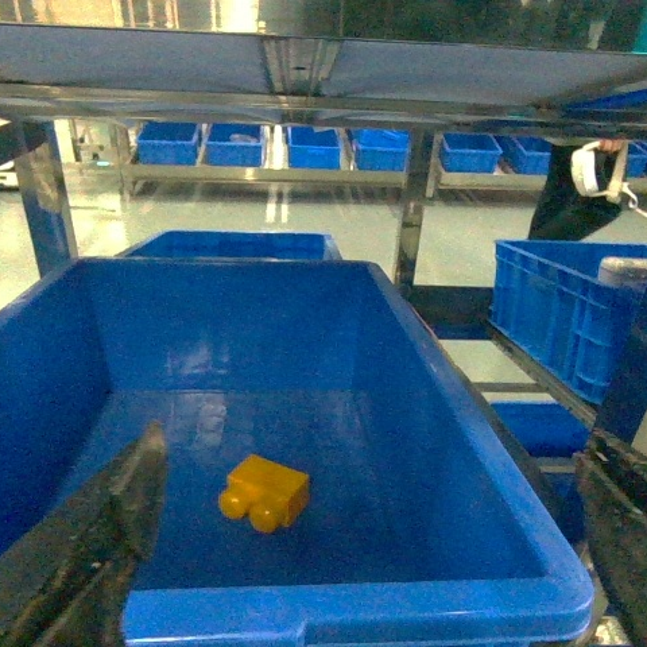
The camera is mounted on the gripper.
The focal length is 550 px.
In this image, how far are the gripper's fingertips from the orange-yellow block (cm)? Format: JSON
Answer:
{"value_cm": 38.6}
